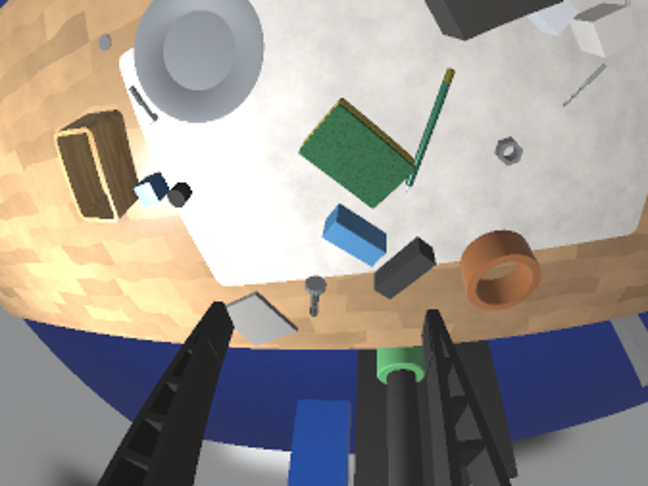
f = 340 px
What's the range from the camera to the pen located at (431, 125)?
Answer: Approx. 30 cm
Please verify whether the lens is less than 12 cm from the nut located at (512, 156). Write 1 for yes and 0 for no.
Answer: 0
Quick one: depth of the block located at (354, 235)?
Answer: Approx. 36 cm
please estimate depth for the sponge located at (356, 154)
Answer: Approx. 31 cm
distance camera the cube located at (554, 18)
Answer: Approx. 19 cm
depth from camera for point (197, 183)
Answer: Approx. 39 cm
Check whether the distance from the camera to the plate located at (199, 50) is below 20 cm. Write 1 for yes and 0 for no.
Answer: 0
